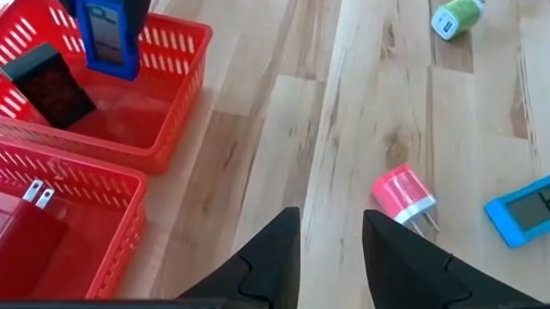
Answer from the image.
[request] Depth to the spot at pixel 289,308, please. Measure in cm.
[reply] The spot at pixel 289,308 sits about 8.4 centimeters away.
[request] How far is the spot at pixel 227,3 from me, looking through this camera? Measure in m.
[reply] I'd estimate 0.370 meters.
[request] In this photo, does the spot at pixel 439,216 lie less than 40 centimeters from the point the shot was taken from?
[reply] yes
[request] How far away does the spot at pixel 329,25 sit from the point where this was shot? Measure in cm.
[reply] Close to 35.7 centimeters.
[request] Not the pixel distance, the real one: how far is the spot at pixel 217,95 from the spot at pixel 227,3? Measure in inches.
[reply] That's roughly 4.4 inches.
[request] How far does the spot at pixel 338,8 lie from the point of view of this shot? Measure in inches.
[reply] 14.5 inches.
